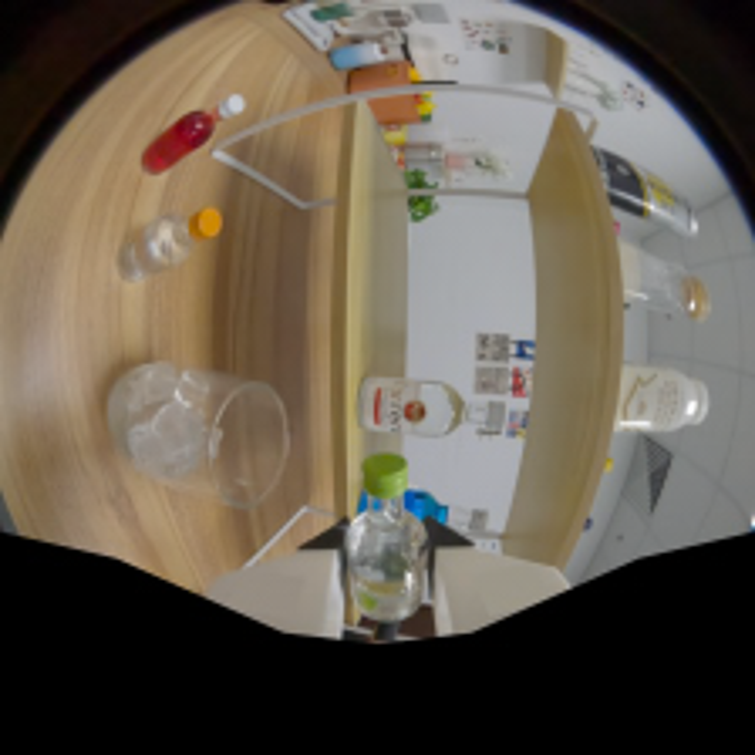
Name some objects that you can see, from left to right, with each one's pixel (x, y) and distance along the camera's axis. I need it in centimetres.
- clear bottle with orange cap: [166, 240]; 12.4 cm
- green plant: [419, 207]; 119.9 cm
- white bottle: [433, 409]; 18.1 cm
- wooden shelf: [578, 267]; 17.2 cm

